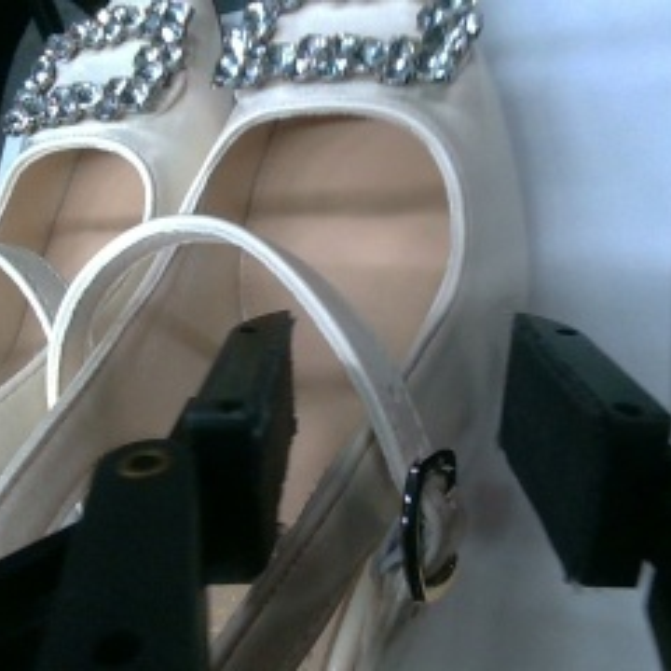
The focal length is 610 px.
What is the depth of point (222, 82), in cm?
15.4
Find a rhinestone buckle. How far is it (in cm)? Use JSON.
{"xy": [426, 57], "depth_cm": 13.9}
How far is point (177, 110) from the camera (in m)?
0.150
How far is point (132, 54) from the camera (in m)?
0.154
